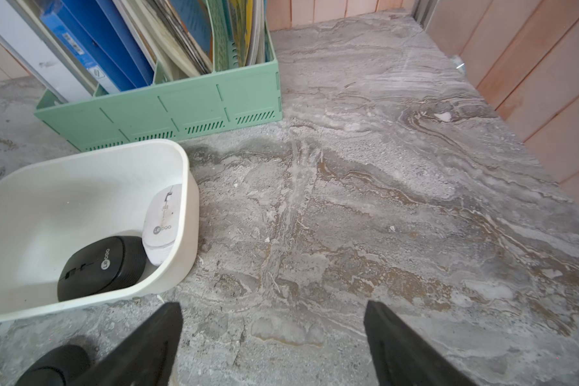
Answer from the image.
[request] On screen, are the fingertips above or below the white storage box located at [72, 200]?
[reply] Below
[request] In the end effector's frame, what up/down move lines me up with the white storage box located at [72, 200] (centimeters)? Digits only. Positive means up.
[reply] -6.9
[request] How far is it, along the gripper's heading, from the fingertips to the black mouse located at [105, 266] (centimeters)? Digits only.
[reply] 10.8
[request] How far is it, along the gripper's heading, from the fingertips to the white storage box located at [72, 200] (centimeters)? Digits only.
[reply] 21.2
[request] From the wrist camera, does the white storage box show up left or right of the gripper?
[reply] left
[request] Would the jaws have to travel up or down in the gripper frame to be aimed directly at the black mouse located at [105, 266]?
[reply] down
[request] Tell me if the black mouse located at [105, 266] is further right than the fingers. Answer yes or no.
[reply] No
